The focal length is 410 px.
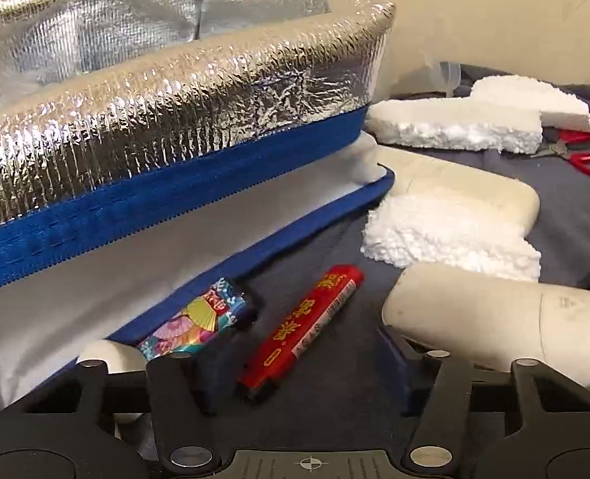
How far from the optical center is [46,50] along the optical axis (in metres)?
0.254

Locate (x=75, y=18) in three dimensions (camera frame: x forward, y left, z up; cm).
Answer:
(25.3, 17.5, 17.3)

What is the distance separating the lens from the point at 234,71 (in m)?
0.129

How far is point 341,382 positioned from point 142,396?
100 mm

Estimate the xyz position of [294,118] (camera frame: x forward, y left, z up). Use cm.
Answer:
(15.3, 0.0, 4.7)

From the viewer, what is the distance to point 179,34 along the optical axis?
0.326 m

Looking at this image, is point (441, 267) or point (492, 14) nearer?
point (441, 267)

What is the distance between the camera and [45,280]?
0.134 meters

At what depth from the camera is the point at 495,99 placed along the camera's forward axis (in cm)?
31.6

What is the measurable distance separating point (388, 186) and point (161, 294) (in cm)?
13.9

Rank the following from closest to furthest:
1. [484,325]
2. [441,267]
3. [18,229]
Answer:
[18,229] < [484,325] < [441,267]

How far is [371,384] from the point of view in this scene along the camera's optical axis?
164 millimetres

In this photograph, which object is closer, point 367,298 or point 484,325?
point 484,325

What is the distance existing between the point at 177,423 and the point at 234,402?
0.325 ft

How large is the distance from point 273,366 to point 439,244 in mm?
103

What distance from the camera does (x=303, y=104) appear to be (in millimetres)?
153

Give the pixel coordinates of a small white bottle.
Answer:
(109, 356)

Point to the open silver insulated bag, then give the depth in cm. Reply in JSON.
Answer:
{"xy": [136, 123], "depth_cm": 11.5}

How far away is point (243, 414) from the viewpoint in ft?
0.521

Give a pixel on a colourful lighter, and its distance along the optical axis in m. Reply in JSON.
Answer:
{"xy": [202, 315], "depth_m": 0.179}

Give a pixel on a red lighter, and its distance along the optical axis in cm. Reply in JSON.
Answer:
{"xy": [301, 326], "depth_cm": 18.0}
